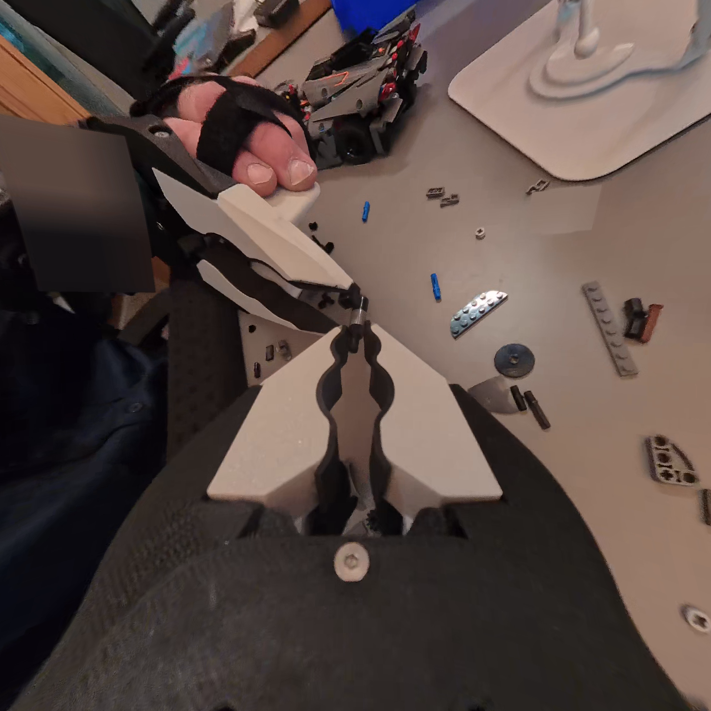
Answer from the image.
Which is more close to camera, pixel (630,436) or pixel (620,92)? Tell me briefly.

Pixel (630,436).

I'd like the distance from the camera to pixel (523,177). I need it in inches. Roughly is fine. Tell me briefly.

10 inches, roughly.

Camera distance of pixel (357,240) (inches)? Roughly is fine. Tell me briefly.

I'd estimate 12 inches.

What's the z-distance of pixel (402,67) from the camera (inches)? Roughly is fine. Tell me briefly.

It's about 13 inches away.

